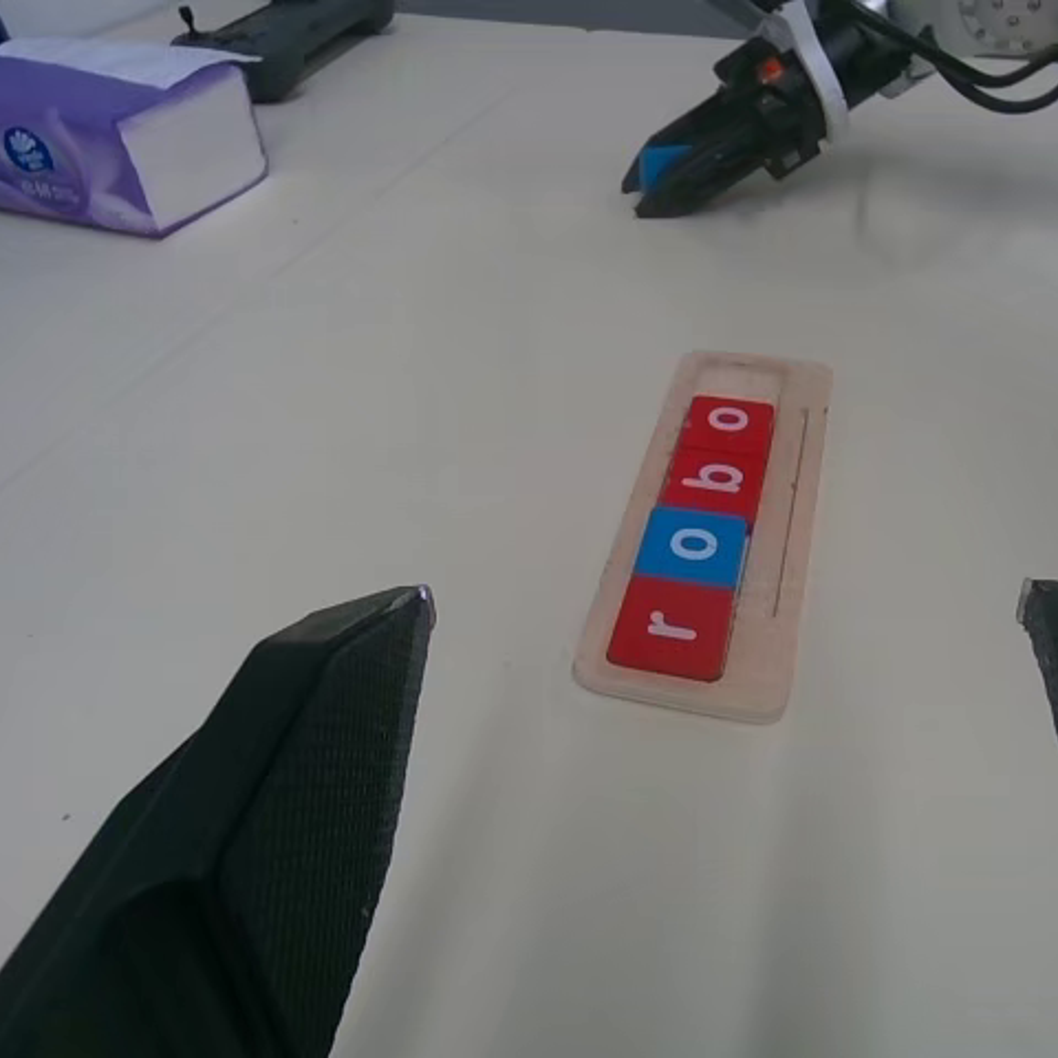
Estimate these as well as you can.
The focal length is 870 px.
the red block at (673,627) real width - 2.8 centimeters.
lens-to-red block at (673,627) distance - 21.8 centimeters.
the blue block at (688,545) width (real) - 2.8 centimeters.
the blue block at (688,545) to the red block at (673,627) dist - 2.8 centimeters.
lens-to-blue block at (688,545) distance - 23.7 centimeters.
